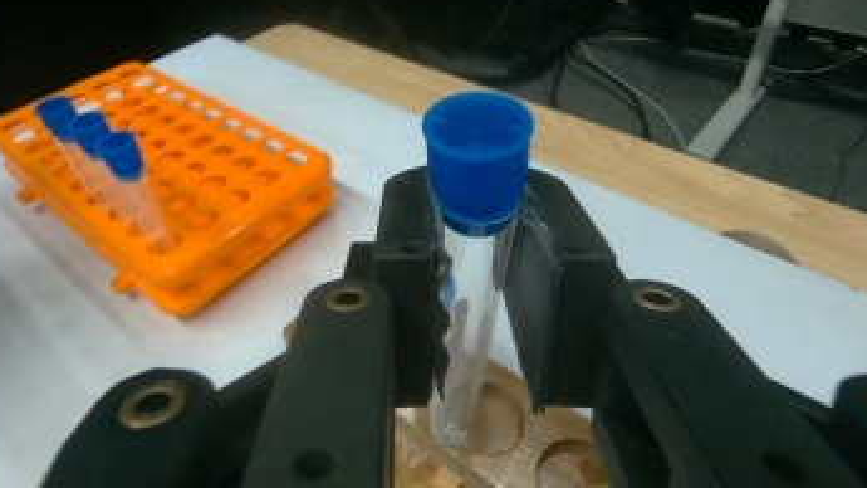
how long is the thing, the blue cap at x=478, y=122
[cm]
2.0
Would you mind estimating how wide the blue cap at x=478, y=122 is? [cm]
1.2
Which one is closer to the lens, the blue cap at x=478, y=122 or the blue-capped test tube at x=119, y=149, in this image?
blue cap
what is distance of the orange rack at x=242, y=179 to the camera
[cm]
32.3
